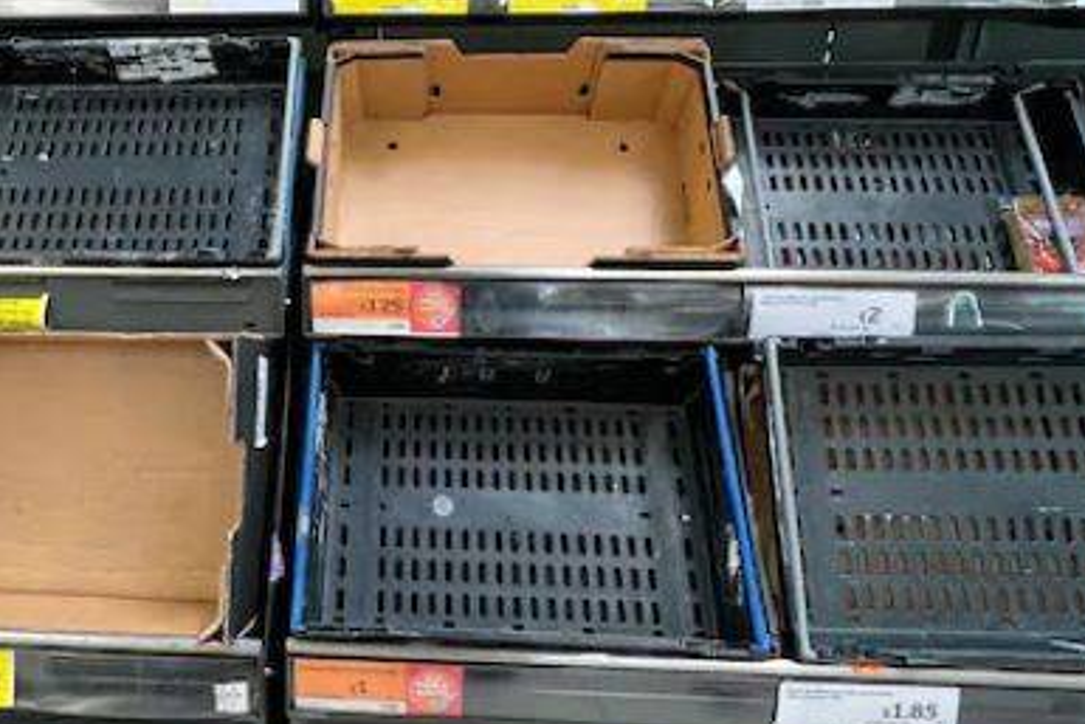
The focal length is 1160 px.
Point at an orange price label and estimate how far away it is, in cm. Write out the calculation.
Pixel: (379, 688)
Endpoints: (294, 683), (460, 691)
Span in the image = √((460 − 294)² + (691 − 683)²) = 166 px
True span ≈ 12.7 cm
Depth = focal length × true span / span in the image = 1160 × 12.7 / 166 = 88.7 cm
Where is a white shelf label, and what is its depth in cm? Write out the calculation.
Pixel: (866, 711)
Endpoints: (779, 708), (959, 714)
Span in the image = √((959 − 779)² + (714 − 708)²) = 180 px
True span ≈ 13.4 cm
Depth = focal length × true span / span in the image = 1160 × 13.4 / 180 = 86.4 cm
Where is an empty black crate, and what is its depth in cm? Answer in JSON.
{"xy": [1038, 508], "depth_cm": 98.6}
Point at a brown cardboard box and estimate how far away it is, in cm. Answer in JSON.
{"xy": [23, 483], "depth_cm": 112.7}
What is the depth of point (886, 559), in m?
0.973
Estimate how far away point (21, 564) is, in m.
1.106
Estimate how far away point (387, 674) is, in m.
0.882
